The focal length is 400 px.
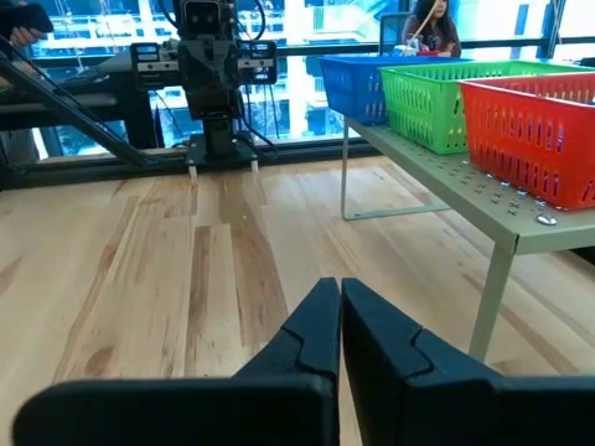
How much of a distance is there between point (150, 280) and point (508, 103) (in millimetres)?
352

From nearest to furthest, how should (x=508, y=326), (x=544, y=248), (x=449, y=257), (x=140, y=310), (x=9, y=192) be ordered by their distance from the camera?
(x=544, y=248)
(x=508, y=326)
(x=140, y=310)
(x=449, y=257)
(x=9, y=192)

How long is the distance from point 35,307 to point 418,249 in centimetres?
38.9

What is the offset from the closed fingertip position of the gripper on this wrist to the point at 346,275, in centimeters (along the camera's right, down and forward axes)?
(3.6, 3.5, 29.6)

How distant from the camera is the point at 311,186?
0.636 m

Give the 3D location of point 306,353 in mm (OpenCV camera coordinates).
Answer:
(2, 21, 64)

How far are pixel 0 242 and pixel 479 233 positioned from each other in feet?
1.919

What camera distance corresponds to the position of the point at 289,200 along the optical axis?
1.924 feet

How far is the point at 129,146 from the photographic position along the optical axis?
0.692m

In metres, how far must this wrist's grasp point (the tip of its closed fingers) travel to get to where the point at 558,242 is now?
0.146

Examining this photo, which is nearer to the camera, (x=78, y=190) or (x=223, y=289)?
(x=223, y=289)

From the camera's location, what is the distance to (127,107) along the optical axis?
113.0 cm

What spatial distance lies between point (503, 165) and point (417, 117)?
0.304 ft

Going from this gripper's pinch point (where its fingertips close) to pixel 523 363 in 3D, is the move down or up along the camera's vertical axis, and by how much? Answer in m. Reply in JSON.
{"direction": "down", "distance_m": 0.086}

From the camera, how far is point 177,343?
32.7 centimetres

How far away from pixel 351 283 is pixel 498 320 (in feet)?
0.959

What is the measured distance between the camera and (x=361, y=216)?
52.7cm

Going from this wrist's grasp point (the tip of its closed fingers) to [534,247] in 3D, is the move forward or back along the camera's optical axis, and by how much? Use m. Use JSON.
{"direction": "forward", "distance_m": 0.087}

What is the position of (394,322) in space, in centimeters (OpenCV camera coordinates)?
(1.9, 1.9, 7.6)

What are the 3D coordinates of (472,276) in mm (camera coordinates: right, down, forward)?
(175, 54, 394)

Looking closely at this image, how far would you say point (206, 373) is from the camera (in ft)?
0.975

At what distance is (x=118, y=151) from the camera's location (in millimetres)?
684

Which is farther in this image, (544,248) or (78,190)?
(78,190)

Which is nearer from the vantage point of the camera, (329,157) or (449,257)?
(449,257)

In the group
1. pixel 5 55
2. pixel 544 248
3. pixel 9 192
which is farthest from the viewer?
pixel 9 192

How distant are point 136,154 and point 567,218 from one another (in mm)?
654

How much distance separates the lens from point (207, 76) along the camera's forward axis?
0.488 meters
